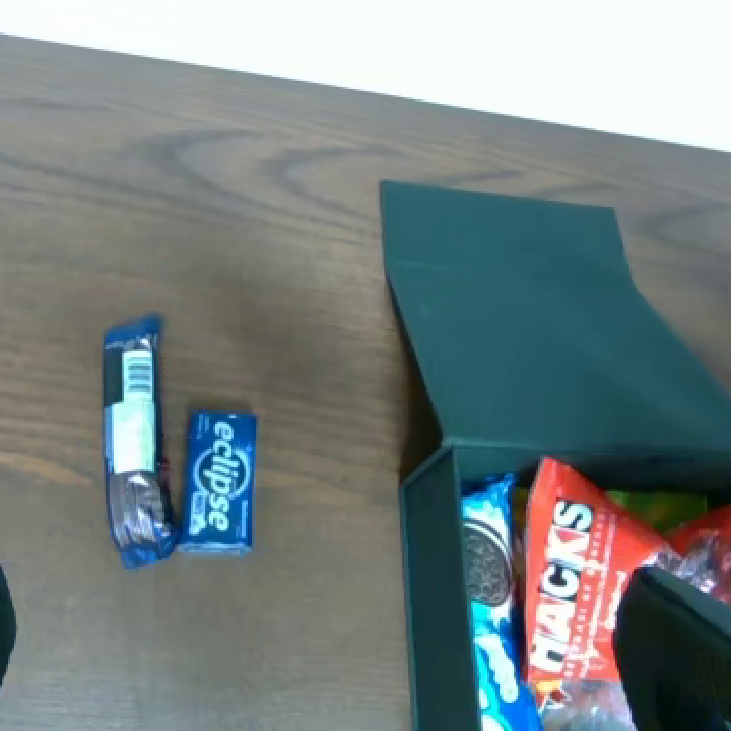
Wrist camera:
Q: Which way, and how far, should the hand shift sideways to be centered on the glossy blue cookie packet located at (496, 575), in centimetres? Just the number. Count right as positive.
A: 9.8
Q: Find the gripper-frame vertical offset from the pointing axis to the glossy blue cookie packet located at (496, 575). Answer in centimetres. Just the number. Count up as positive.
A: -17.7
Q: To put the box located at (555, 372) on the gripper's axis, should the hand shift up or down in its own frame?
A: down
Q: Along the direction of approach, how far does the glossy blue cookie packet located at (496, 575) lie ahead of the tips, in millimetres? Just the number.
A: 190
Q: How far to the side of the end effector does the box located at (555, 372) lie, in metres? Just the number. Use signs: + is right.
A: 0.149
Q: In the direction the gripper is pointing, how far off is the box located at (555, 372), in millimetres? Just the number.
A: 286
